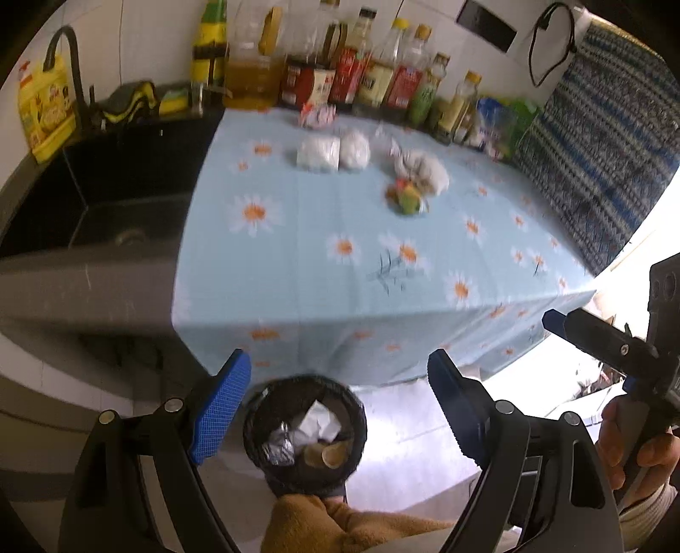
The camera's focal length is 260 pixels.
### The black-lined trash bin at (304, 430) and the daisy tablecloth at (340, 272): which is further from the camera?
black-lined trash bin

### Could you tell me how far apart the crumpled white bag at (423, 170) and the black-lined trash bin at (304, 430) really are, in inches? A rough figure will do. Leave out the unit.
21

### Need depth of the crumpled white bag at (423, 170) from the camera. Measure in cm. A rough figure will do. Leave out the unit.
33

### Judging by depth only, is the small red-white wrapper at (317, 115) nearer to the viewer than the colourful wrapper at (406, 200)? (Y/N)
N

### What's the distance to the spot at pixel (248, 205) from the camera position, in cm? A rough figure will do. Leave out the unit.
27

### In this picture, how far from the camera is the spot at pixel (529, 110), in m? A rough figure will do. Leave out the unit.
0.49

